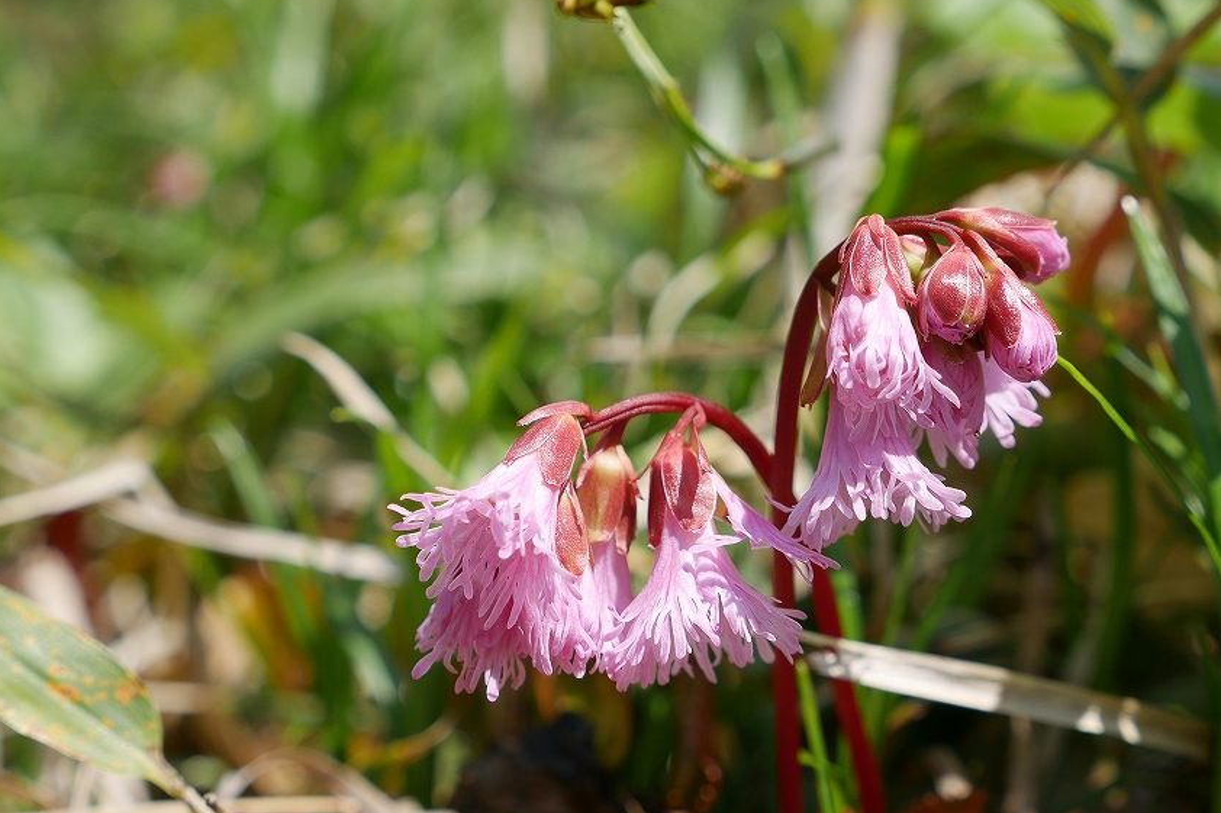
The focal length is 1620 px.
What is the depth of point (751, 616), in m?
0.114
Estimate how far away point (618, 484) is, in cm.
11.8
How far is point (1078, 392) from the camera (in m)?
0.189
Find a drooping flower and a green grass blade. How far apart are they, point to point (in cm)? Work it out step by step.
Drooping flower: pixel (503, 564), depth ≈ 11.4 cm
Green grass blade: pixel (1195, 390), depth ≈ 13.9 cm
Difference in the image plane ≈ 5.8 cm
Depth difference = 13.9 - 11.4 = 2.5 cm
Straight-line distance = √(difference in the image plane² + depth difference²) = √(5.8² + 2.5²) = 6.3 cm
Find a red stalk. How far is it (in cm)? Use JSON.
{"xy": [828, 626], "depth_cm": 12.9}
